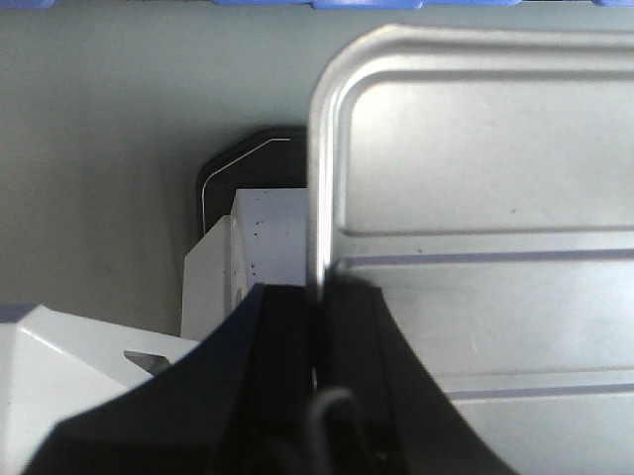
**Question:** How far away from the viewer does the silver tray @ (475, 198) sit, in metres? Format: JSON
**Answer:** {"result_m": 0.117}

**Question:** Any idea how far pixel (369, 206) is from the silver tray @ (475, 198), in metres? Format: JSON
**Answer:** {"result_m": 0.026}

**Question:** Can you tell how far pixel (324, 417) is from the camera, in metres? Format: JSON
**Answer:** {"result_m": 0.075}

**Question:** Of the two, pixel (369, 206) and pixel (183, 239), which one is farther back? Format: JSON
**Answer:** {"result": "pixel (183, 239)"}

**Question:** In this image, which is closer: pixel (495, 416) or pixel (132, 65)? Format: JSON
**Answer:** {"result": "pixel (495, 416)"}

